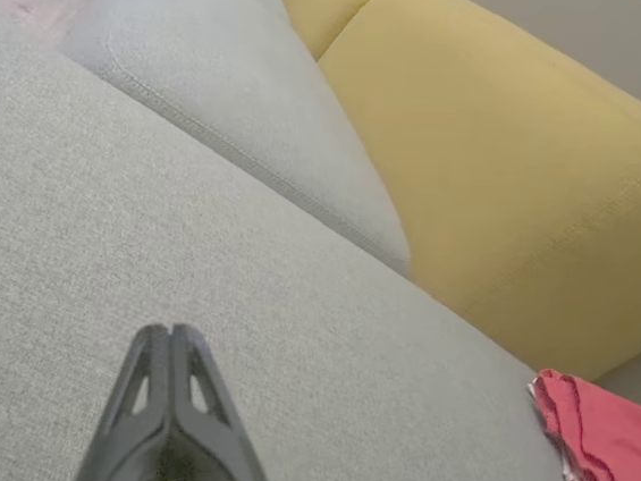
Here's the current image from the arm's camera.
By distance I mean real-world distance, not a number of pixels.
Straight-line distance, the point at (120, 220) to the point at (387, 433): 8.1 inches.
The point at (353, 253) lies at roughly 22.2 inches from the camera.
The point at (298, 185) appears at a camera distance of 29.8 inches.
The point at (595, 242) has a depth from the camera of 32.6 inches.
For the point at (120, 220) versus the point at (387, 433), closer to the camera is the point at (120, 220).
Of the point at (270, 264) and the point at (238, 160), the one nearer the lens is the point at (270, 264).
